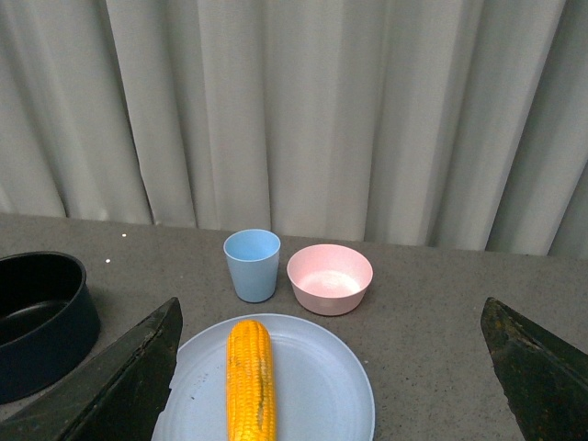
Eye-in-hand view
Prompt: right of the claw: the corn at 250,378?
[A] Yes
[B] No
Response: B

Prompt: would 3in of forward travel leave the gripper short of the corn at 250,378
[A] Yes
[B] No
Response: A

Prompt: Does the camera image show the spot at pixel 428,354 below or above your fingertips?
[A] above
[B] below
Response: B

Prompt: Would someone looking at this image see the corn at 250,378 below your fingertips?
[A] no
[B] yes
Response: B

